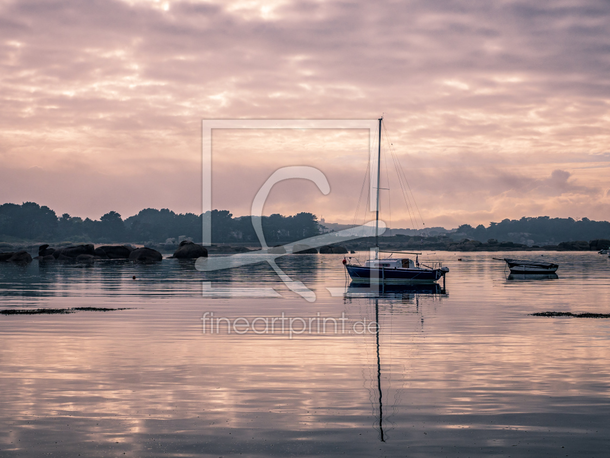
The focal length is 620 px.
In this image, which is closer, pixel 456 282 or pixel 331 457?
pixel 331 457

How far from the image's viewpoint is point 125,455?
12198 mm

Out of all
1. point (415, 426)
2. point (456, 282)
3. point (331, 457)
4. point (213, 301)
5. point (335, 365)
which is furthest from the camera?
point (456, 282)

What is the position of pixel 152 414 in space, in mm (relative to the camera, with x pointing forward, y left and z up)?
(15163, 3757, -4579)

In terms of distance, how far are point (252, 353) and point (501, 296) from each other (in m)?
35.3

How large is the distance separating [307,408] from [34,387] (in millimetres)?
8234

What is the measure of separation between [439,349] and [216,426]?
1342 centimetres

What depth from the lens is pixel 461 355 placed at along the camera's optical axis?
23.9 m

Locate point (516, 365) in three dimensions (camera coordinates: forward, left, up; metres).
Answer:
(21.87, -7.40, -4.77)

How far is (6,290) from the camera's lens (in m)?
57.7

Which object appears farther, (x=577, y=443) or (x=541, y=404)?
(x=541, y=404)

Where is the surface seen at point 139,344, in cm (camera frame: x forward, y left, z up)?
(2632, 711, -494)

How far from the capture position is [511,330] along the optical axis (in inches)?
1240

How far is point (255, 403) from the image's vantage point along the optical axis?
16410mm

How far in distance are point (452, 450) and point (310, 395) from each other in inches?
216

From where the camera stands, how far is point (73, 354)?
23683mm

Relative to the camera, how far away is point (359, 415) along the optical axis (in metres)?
15.3

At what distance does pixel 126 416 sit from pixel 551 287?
60776 millimetres

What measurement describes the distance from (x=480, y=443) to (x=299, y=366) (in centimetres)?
931

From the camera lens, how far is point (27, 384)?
1840 cm

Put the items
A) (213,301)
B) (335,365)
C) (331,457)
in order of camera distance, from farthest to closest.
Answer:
(213,301) > (335,365) > (331,457)

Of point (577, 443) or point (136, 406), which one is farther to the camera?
point (136, 406)

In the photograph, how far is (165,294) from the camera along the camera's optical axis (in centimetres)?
5413
